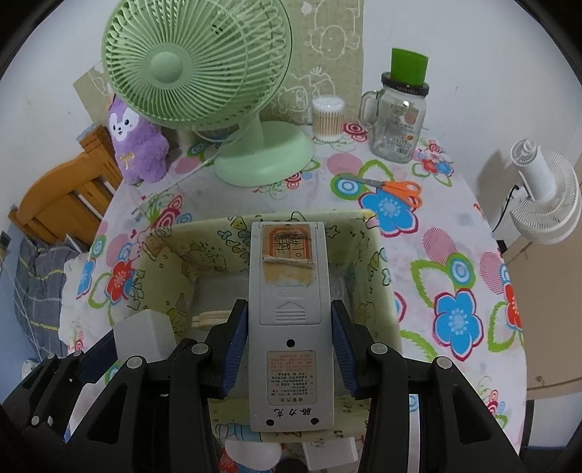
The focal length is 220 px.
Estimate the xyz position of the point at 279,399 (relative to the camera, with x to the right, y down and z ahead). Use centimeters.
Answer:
(-0.5, 7.4, 9.3)

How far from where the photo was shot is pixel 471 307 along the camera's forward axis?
0.637 ft

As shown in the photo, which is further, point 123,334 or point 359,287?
point 359,287

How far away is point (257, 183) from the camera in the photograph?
31.9cm

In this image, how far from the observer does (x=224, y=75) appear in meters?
0.146

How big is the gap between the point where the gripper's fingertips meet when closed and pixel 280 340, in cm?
2.7

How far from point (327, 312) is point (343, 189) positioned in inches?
9.00

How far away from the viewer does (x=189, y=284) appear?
0.221 m

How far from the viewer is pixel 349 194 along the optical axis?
0.963 ft

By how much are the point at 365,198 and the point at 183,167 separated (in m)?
0.332

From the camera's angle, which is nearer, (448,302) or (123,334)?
(123,334)

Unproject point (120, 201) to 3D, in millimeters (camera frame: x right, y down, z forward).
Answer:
(-354, -100, 363)

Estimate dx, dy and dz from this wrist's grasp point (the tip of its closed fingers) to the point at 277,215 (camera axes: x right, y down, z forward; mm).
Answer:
(-10, -61, 36)

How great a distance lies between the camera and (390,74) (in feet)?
0.705

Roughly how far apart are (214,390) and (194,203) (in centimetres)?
30.9

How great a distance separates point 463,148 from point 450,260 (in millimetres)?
428

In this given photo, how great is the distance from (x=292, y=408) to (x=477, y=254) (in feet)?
0.969

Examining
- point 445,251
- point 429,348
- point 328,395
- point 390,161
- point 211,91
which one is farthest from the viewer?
point 390,161

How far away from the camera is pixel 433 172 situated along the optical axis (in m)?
0.304

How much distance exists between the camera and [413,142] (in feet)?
0.904

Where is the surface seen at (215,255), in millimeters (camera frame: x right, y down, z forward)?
(-69, 6, 201)

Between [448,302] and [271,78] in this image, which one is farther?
[448,302]

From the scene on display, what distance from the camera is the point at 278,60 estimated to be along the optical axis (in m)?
0.147

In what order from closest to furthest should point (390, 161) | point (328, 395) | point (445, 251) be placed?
point (328, 395) < point (445, 251) < point (390, 161)

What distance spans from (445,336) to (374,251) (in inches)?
5.90

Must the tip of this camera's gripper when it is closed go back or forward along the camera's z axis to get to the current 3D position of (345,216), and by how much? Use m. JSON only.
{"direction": "forward", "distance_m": 0.033}

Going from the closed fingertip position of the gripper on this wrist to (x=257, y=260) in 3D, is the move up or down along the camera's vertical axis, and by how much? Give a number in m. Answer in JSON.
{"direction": "up", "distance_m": 0.031}
